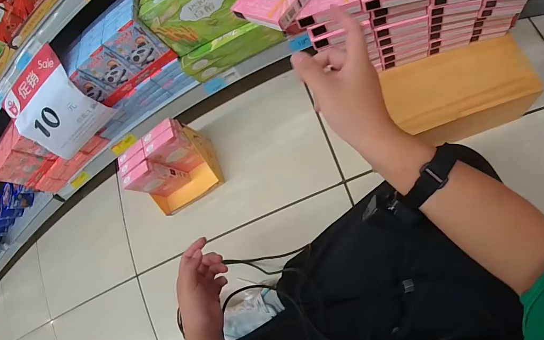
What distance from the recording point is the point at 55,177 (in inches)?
29.40

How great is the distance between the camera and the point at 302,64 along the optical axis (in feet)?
1.081

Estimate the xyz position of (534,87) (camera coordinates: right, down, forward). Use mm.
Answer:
(451, -177, 436)

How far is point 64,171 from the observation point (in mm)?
750

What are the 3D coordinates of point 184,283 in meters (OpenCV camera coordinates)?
(-0.130, 0.154, 0.437)

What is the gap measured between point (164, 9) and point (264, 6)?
23.3 cm

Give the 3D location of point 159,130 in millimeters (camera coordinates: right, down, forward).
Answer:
(-235, -87, 650)

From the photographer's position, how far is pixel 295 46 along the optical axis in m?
0.630

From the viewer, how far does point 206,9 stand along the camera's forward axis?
0.514 meters

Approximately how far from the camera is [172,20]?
522mm

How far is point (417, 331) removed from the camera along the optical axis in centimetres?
38.9

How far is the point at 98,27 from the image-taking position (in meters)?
0.512

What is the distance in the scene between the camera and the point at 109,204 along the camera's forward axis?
112.7cm

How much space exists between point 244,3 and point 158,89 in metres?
0.341
